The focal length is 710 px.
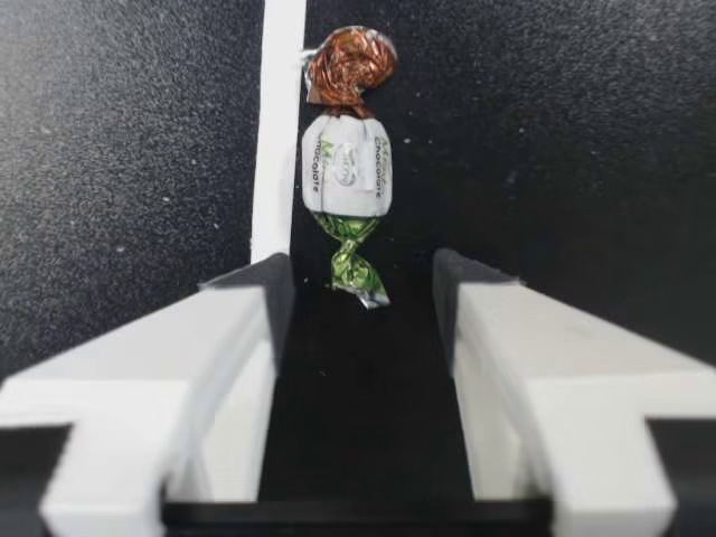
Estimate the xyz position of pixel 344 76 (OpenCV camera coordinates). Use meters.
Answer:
(-0.002, -0.041, 0.145)

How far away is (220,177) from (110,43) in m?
0.04

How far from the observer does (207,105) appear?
0.15m

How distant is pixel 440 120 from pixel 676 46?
0.179ft

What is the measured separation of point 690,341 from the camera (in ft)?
0.54

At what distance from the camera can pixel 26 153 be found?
14.9 cm

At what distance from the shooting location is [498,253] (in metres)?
0.16

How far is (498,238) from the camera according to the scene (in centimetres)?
15.7

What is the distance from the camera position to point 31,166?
149mm

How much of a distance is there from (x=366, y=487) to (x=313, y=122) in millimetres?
83

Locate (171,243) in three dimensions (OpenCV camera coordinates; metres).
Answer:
(-0.039, -0.008, 0.153)

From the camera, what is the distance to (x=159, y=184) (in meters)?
0.15

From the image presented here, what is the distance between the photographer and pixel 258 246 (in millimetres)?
153

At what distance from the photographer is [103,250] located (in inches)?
6.00

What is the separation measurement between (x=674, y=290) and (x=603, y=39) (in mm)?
58

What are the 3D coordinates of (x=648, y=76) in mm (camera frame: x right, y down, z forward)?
(64, -44, 155)

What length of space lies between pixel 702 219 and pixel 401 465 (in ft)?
0.29

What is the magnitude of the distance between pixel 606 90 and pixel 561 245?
35 mm
